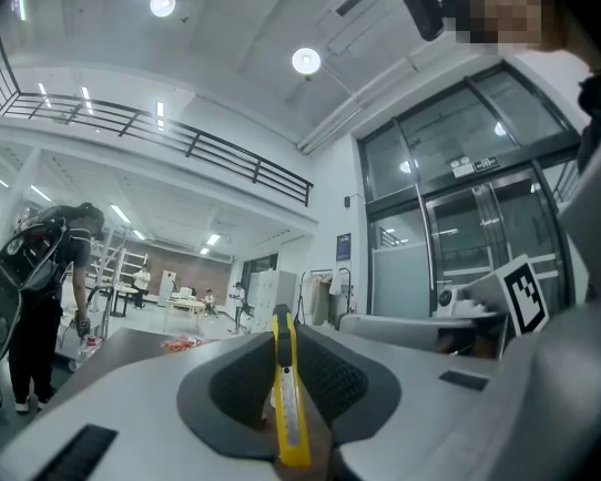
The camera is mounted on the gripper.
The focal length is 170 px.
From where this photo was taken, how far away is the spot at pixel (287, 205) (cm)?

299.5 cm from the camera.

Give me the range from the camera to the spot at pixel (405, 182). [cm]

Somewhere near 252.0 cm.

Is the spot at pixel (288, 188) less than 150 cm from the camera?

Nope.

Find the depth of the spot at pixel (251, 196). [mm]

Roughly 2636 mm.

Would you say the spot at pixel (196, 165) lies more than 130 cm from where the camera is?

Yep.

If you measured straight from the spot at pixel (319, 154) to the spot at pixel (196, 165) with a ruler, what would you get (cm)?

Around 293.3 cm, point to point.

